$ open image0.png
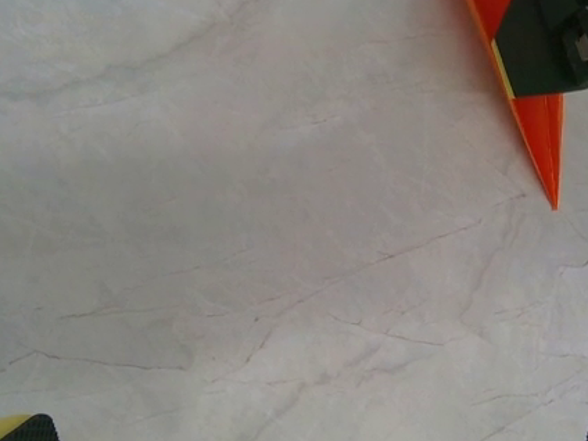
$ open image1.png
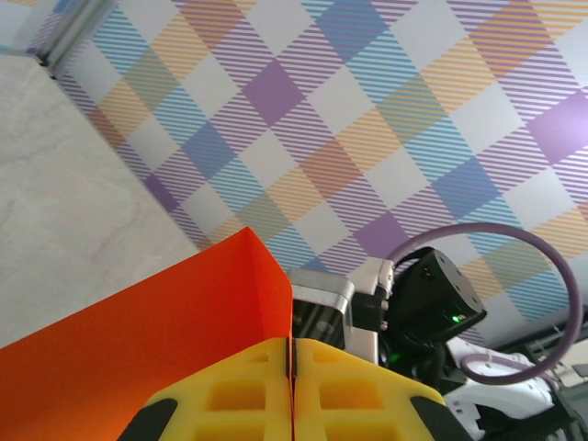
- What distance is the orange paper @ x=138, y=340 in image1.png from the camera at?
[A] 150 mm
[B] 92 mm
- [A]
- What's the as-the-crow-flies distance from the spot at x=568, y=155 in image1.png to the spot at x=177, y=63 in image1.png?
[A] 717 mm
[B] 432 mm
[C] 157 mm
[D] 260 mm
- [A]
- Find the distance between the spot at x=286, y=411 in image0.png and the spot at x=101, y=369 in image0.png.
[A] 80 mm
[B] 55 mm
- [A]
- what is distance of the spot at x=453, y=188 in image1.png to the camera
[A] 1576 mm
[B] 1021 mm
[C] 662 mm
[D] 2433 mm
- [C]
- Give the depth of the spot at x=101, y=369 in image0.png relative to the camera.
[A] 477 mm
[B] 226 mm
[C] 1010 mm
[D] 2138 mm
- [B]
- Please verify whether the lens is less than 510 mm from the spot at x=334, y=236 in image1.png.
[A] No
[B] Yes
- [A]
